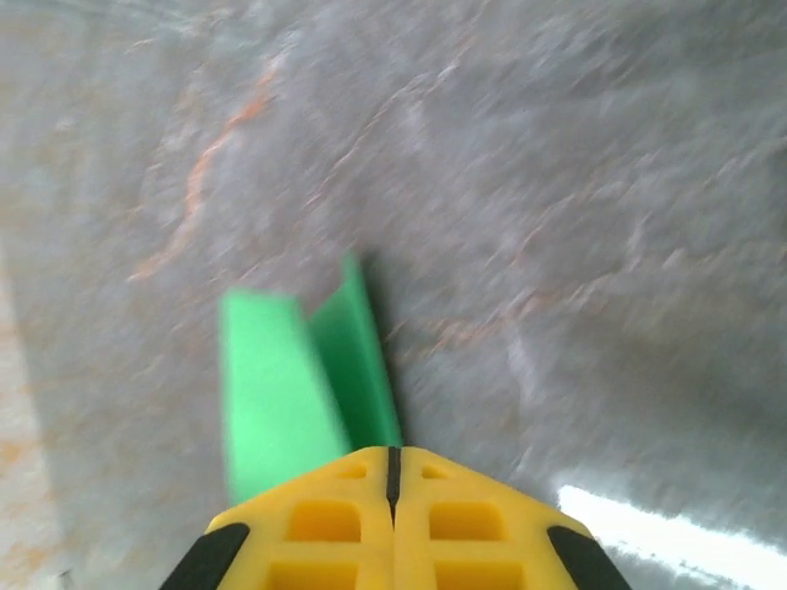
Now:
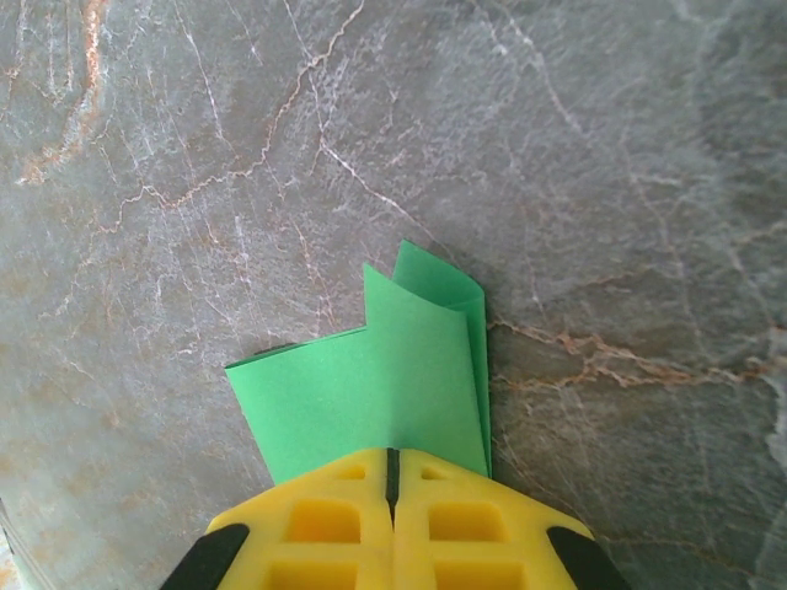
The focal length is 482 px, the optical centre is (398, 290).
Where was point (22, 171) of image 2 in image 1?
[134, 271]
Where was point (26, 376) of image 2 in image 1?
[112, 434]
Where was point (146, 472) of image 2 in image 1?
[209, 488]
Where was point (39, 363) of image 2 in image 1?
[126, 418]
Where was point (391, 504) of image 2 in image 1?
on the gripper
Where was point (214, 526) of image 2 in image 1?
on the gripper
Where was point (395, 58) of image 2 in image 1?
[350, 195]
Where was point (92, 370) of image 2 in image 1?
[172, 412]
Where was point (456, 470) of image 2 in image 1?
moved
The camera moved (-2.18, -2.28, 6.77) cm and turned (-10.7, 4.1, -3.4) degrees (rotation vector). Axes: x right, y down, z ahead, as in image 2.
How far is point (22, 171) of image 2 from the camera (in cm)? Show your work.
Same point in image 1: (134, 271)
Lens distortion: small
With the camera's turn undone = (134, 271) rotated by (10.7, -4.1, 3.4) degrees = (83, 158)
Parallax in x = 83 - 22 = 61 px
Pixels from centre = 83 - 398 = -315 px
Depth = (focal length * move right - pixels from centre * move ahead) / parallax = (482 * (-2.18) - (-315) * 6.77) / 61 = (-1050.76 - (-2132.55)) / 61 = 1081.79 / 61 = 17.7 cm
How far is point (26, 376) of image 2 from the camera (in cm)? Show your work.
Same point in image 1: (112, 434)
Lens distortion: small
With the camera's turn undone = (112, 434) rotated by (10.7, -4.1, 3.4) degrees = (69, 326)
Parallax in y = 326 - 376 = -50 px
Pixels from centre = 326 - 290 = 36 px
Depth = (focal length * move down - pixels from centre * move ahead) / parallax = (482 * (-2.28) - 36 * 6.77) / (-50) = (-1098.96 - 243.72) / (-50) = -1342.68 / (-50) = 26.9 cm
